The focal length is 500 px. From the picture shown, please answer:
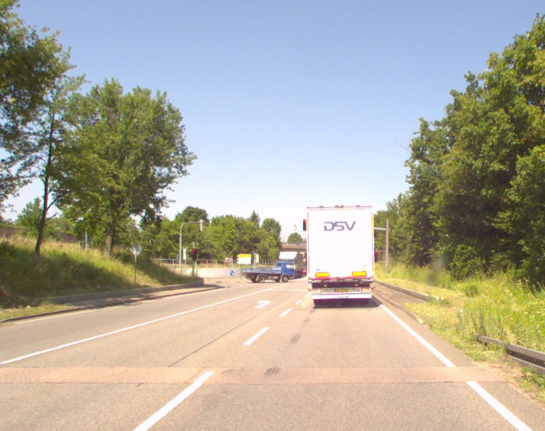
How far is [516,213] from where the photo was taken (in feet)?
61.9

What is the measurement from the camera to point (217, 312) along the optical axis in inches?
710

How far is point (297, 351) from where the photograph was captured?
29.1 feet

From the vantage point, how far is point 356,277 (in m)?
18.5

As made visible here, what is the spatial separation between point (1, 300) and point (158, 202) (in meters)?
16.8

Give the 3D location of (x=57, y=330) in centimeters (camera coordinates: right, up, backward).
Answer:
(-555, -303, -1366)

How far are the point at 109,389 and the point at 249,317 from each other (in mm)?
9332

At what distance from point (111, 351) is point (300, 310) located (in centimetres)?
940

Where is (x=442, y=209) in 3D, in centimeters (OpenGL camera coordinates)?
(991, 33, -2779)

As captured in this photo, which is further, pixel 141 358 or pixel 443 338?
pixel 443 338

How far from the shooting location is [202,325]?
1370cm

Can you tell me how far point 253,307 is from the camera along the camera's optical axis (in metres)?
20.4

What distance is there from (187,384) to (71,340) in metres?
5.88

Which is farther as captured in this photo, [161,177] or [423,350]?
[161,177]

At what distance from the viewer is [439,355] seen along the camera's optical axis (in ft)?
26.2

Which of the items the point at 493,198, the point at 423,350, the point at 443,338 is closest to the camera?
the point at 423,350

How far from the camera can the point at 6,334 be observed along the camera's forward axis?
12.9m

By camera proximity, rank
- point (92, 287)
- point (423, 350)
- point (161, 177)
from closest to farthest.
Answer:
point (423, 350), point (92, 287), point (161, 177)

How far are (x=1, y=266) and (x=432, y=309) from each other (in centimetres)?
1910

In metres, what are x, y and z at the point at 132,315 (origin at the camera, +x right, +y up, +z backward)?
(-4.58, -3.41, -17.27)

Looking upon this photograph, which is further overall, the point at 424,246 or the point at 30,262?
the point at 424,246

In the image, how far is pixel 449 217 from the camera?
93.7ft

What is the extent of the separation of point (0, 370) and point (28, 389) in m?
1.65
